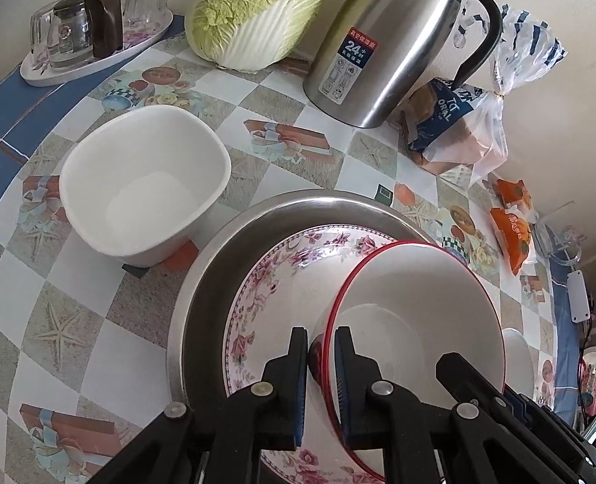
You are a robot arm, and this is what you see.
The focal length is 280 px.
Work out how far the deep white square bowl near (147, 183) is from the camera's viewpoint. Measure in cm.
Approx. 21.1 centimeters
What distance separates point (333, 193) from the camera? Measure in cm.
Approx. 19.9 centimeters
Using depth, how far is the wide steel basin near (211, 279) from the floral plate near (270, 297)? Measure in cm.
Approx. 4.2 centimeters
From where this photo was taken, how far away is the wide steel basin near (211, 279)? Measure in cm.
Approx. 14.1 centimeters
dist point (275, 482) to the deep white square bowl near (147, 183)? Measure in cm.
Approx. 23.3 centimeters
